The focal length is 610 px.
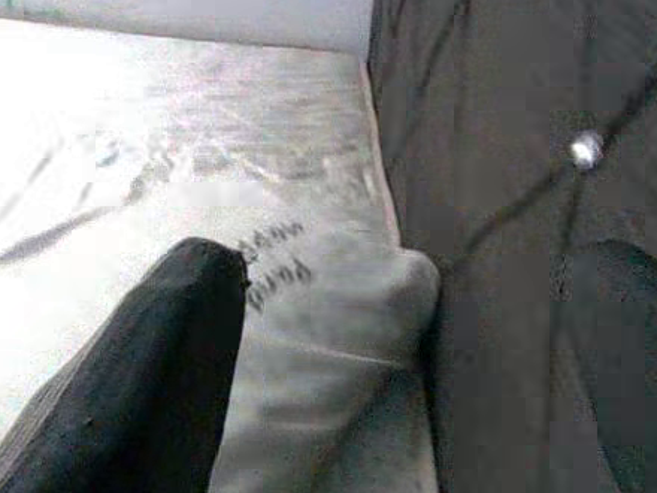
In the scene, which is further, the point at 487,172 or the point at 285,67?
the point at 285,67

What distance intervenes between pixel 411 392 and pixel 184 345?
521 mm

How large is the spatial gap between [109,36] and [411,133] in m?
0.81

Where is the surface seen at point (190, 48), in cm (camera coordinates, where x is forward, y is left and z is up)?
(123.8, 27.8, 40.0)

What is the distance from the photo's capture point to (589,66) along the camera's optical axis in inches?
11.24

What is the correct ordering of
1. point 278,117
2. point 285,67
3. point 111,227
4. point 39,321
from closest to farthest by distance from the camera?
point 39,321 < point 111,227 < point 278,117 < point 285,67

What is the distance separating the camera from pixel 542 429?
12.19 inches

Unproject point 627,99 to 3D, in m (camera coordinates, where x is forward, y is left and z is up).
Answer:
(0.250, -0.127, 0.062)

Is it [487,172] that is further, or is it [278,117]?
[278,117]

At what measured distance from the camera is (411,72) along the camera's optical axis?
0.76m

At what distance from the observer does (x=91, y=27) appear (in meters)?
1.29

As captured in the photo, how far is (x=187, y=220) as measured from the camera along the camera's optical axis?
51.3 centimetres

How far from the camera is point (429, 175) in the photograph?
61.2 cm

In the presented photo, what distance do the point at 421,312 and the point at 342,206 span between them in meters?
0.30

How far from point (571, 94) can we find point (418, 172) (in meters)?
0.37

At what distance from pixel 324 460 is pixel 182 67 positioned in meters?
0.90

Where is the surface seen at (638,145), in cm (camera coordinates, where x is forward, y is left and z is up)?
(24.0, -12.6, 4.1)

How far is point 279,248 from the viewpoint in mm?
488

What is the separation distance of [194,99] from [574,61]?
0.84 meters

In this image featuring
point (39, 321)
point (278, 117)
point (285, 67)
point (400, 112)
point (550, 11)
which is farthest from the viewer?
point (285, 67)

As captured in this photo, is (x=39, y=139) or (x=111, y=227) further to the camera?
(x=39, y=139)

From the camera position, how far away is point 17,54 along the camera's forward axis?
1148mm

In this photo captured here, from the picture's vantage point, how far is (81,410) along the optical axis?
6.4cm
